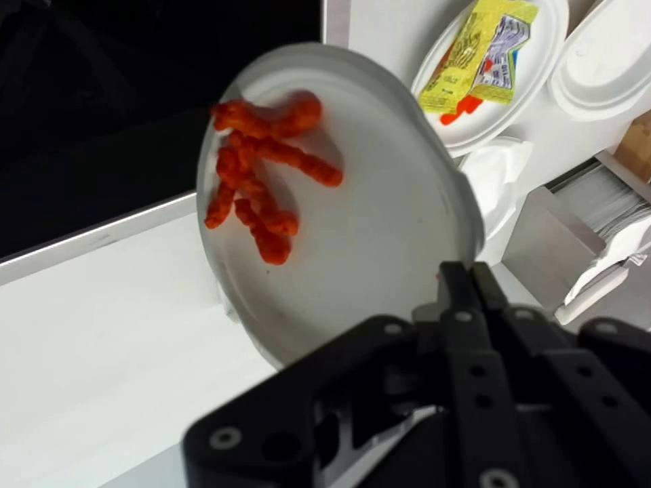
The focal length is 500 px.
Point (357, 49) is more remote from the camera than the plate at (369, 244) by 10.7 cm.
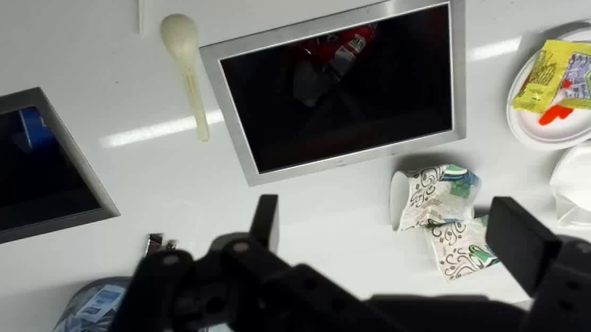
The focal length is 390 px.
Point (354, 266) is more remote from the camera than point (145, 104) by 14.9 cm.
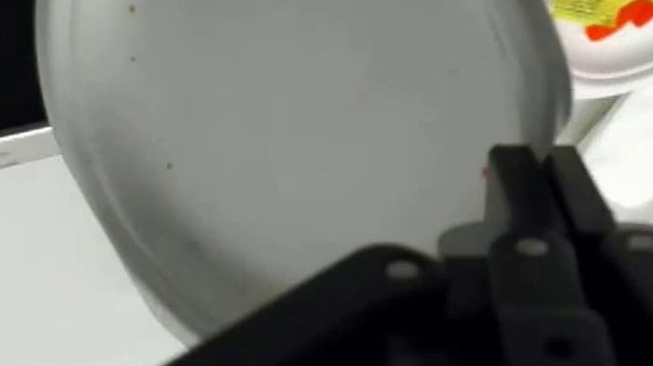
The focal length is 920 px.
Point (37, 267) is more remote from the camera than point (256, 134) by 18.4 cm.
